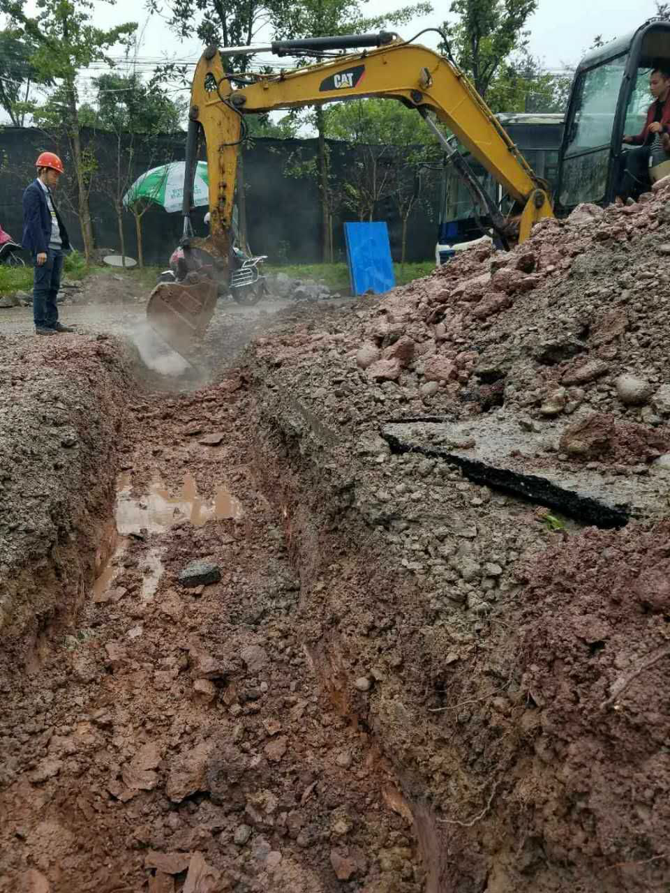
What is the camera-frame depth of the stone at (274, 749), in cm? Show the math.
Edges: (278, 736), (278, 762)
Real span across the view ≈ 11.0 cm
Apparent span = 762 - 736 = 26 px
Focal length ≈ 670 px
Distance = focal length * real span / apparent span = 670 * 11.0 / 26 = 283.5 cm
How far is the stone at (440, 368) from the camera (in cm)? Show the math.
Edges: (424, 368), (456, 368)
Real span across the view ≈ 23.3 cm
Apparent span = 456 - 424 = 32 px
Distance = focal length * real span / apparent span = 670 * 23.3 / 32 = 487.8 cm
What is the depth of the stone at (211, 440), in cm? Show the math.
Edges: (197, 441), (224, 438)
Real span across the view ≈ 24.2 cm
Apparent span = sqrt((224 - 197)^2 + (441 - 438)^2) = 27 px
Distance = focal length * real span / apparent span = 670 * 24.2 / 27 = 600.5 cm
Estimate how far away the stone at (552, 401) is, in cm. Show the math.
Edges: (564, 388), (541, 414)
Real span across the view ≈ 19.8 cm
Apparent span = sqrt((564 - 541)^2 + (414 - 388)^2) = 35 px
Distance = focal length * real span / apparent span = 670 * 19.8 / 35 = 379.0 cm
